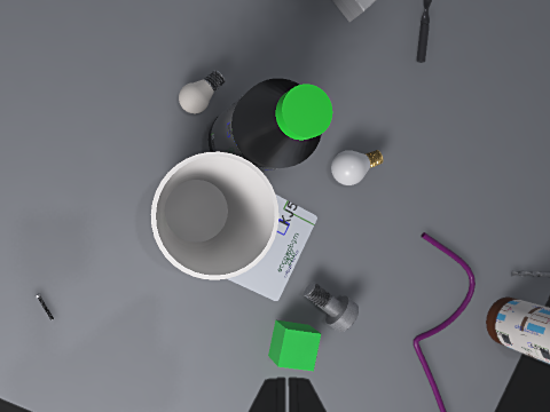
dist the bolt at pixel 45,307 to the card at pixel 281,252, in inches? Around 7.8 in.
dist the bulb at pixel 199,93 to the block at pixel 295,346, in inches? Around 8.9 in.
dist the cup at pixel 214,215 to the surface at 120,295, in inches? Around 4.0 in.
dist the bottle at pixel 273,124 to the surface at 13,72, in inches? Around 9.2 in.
dist the surface at 33,82 to the surface at 293,256, in inches? Around 10.1 in.
dist the surface at 465,256 to the surface at 362,255, in inches? Around 4.5 in.
Is it the case that the card at pixel 281,252 lies farther from the camera than the bottle at pixel 273,124? Yes.
